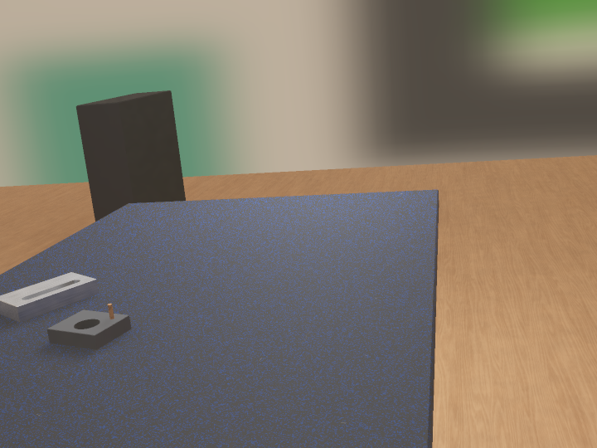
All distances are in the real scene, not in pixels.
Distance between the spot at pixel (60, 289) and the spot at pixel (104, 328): 163mm
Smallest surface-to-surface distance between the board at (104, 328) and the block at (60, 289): 79mm
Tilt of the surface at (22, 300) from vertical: 83 deg
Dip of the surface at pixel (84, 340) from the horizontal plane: 90 deg
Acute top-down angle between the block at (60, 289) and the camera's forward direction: 43 deg
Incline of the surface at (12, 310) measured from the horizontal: 89 deg
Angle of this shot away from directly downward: 75 deg
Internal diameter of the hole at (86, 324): 29mm
